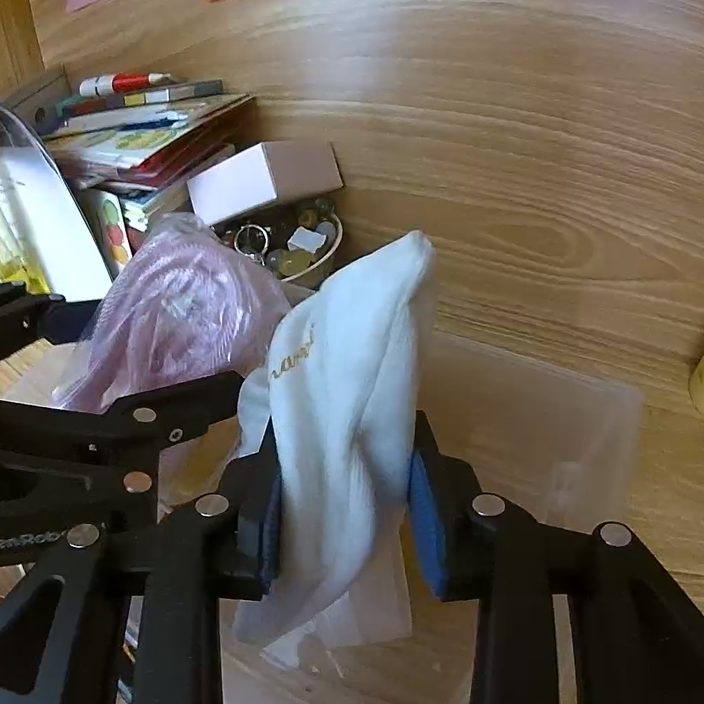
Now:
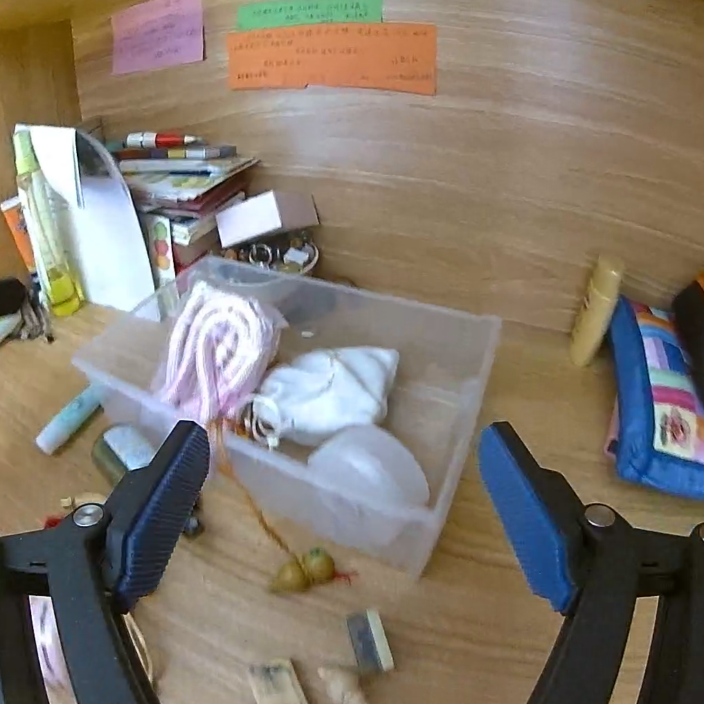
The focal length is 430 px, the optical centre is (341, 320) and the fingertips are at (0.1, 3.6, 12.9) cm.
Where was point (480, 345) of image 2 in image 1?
[597, 418]
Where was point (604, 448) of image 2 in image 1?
out of view
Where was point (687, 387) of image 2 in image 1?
out of view
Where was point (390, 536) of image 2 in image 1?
out of view
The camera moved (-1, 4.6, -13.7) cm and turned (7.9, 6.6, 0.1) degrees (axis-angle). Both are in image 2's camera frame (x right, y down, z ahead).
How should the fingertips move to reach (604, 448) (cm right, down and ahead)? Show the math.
Same point in image 1: out of view, so can't triangulate
Estimated depth ≈ 27.1 cm
Right of the camera ≈ 20.0 cm
Down from the camera ≈ 9.8 cm
Offset = (right, down, depth) − fingertips = (20.0, 9.8, 27.1) − (0.1, 3.6, 12.9) = (19.9, 6.2, 14.2) cm
Between the fingers? no
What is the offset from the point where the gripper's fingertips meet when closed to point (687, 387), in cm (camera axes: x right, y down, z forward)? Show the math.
Same point in image 1: out of view, so can't triangulate
Estimated depth ≈ 23.0 cm
Right of the camera ≈ 24.7 cm
Down from the camera ≈ 4.9 cm
Offset = (right, down, depth) − fingertips = (24.7, 4.9, 23.0) − (0.1, 3.6, 12.9) = (24.6, 1.3, 10.1) cm
Between the fingers? no
